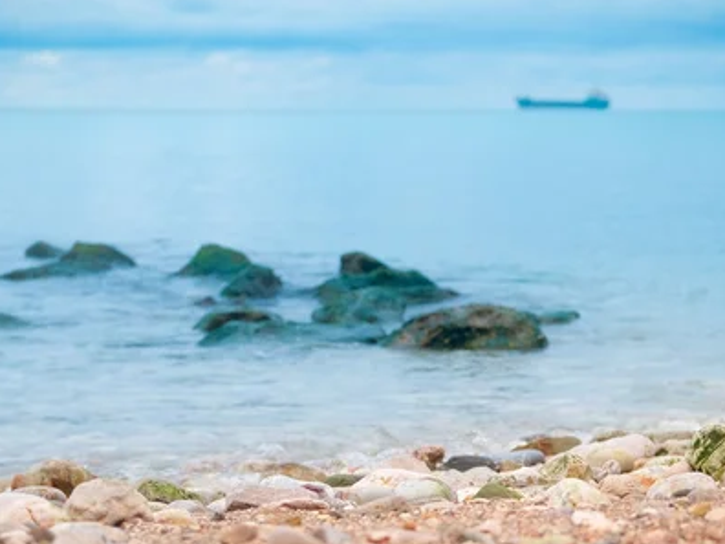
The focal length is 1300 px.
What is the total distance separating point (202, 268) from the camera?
64.3 feet

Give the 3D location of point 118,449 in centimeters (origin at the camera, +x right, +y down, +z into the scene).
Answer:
(-174, 127, 924)

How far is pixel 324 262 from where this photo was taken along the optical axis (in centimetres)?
2268

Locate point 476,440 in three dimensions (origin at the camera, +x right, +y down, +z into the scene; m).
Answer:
(0.83, 1.23, 9.44)

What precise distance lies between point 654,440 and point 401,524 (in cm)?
415

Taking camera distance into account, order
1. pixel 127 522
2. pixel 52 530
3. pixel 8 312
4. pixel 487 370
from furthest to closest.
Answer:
pixel 8 312, pixel 487 370, pixel 127 522, pixel 52 530

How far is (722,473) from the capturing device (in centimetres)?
647

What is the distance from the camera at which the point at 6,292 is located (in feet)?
59.2

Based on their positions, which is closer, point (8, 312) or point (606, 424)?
point (606, 424)

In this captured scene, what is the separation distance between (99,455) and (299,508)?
3757mm

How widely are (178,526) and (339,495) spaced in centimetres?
137

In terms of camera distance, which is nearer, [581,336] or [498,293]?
[581,336]

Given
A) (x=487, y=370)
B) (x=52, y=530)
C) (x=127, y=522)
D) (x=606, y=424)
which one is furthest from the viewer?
(x=487, y=370)

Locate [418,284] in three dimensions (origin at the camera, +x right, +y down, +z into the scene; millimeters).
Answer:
(745, 172, 17309)

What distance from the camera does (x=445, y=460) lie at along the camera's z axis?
8512 mm

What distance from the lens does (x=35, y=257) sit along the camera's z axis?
22.6m

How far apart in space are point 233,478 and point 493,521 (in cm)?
350

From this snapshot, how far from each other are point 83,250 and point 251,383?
366 inches

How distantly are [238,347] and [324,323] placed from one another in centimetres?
164

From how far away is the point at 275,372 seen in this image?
12.0 m

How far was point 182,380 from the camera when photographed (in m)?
11.8

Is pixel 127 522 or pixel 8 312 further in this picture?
pixel 8 312

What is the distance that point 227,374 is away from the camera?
12.0 metres
